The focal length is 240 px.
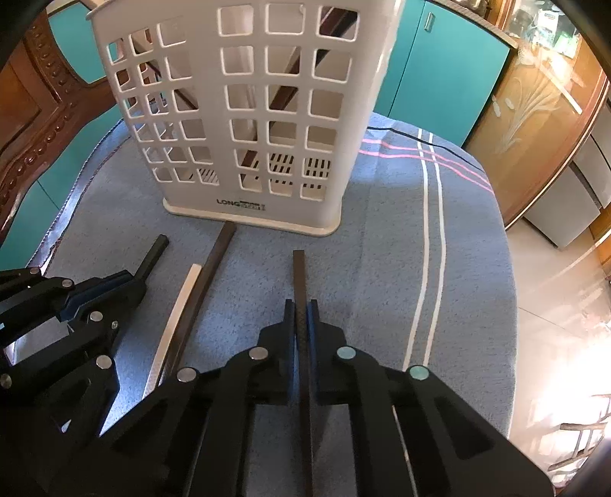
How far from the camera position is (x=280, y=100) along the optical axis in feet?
0.272

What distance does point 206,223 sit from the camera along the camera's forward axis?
15.2 centimetres

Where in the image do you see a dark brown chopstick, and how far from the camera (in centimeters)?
(299,272), 13.4 centimeters

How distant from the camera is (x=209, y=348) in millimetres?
112

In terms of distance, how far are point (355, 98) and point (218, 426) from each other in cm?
11.5

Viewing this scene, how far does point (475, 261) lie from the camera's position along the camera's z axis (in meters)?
0.142

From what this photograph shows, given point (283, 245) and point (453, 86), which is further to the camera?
point (453, 86)

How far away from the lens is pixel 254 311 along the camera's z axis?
0.124 m

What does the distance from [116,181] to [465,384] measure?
30.5 cm

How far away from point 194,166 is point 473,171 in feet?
0.838

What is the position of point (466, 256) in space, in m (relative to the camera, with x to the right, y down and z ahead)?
(0.121, 0.006, 0.143)

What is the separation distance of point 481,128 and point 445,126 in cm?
19.9

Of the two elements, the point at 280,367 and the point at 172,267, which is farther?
the point at 172,267

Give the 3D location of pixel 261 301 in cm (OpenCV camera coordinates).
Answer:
(-2.2, 2.9, 12.8)

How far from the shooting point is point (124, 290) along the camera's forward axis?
0.103 m

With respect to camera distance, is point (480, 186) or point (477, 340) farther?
point (480, 186)

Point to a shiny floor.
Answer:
(554,306)

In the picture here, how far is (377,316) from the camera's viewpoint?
12.6 cm

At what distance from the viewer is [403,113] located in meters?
0.945

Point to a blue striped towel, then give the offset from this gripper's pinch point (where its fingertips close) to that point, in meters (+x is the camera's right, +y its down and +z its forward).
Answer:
(401,229), offset (0.069, -0.049, 0.025)
